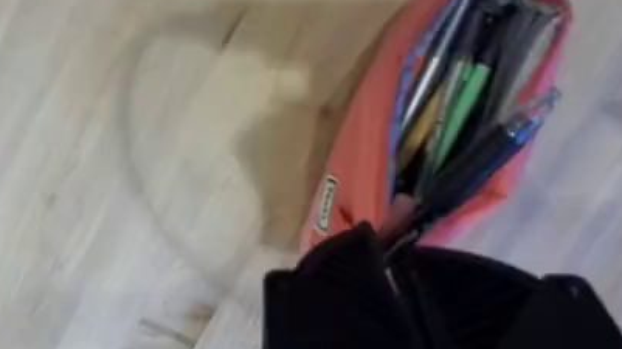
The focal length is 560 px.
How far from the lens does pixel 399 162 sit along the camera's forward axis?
0.371 meters

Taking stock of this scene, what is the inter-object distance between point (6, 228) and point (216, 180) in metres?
0.159

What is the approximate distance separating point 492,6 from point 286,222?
190 mm

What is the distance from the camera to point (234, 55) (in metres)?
0.393

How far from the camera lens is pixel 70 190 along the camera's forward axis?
1.294ft

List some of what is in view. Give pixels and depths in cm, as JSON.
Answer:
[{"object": "pen", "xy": [480, 157], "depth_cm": 19.3}]

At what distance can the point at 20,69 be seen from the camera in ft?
1.266

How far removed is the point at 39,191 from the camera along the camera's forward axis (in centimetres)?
39.3

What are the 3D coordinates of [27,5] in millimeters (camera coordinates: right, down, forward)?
(-196, -117, 383)

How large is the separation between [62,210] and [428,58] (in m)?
0.273

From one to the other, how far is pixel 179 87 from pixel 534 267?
0.282m

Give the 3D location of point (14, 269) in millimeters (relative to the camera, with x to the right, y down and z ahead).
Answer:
(-220, 70, 397)

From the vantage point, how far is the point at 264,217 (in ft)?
1.325

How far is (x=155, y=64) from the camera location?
39.1 centimetres

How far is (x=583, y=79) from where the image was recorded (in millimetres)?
408
